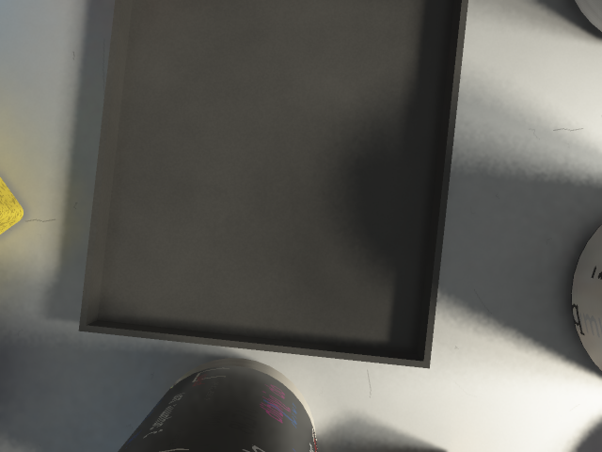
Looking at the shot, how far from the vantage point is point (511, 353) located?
0.247 metres

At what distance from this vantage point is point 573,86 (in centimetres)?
24.8

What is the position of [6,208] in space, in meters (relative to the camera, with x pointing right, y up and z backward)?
(-0.100, 0.006, -0.231)

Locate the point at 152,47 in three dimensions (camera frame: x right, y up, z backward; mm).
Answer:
(-53, 64, -245)

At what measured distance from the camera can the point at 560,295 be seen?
0.813ft

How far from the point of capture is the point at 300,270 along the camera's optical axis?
0.801ft

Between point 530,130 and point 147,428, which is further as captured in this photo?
point 530,130

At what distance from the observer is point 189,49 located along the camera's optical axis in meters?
0.245

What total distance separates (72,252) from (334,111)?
0.353 feet

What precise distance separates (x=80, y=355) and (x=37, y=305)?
0.079 feet

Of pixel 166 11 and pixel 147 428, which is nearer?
pixel 147 428

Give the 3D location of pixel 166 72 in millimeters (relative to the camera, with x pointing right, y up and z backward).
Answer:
(-49, 55, -245)

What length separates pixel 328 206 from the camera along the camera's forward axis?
24.5 centimetres

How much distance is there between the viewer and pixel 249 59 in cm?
24.5

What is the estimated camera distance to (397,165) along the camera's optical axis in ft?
0.803

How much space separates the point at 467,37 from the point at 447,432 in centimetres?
14.4

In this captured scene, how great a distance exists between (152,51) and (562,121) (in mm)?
151

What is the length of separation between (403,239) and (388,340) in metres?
0.036

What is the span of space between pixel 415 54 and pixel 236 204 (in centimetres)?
8.4

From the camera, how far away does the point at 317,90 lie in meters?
0.245
